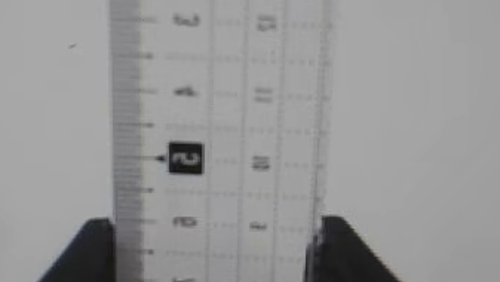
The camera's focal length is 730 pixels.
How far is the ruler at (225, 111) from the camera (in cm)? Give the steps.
Real span ~ 3.0 cm
Opposite edges: (113, 114), (325, 110)
Apparent span = sqrt((325 - 113)**2 + (114 - 110)**2) = 212 px
Depth = focal length * real span / apparent span = 730 * 3.0 / 212 = 10.3 cm
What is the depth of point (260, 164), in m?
0.105
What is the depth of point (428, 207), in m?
0.327
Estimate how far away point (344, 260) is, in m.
0.099
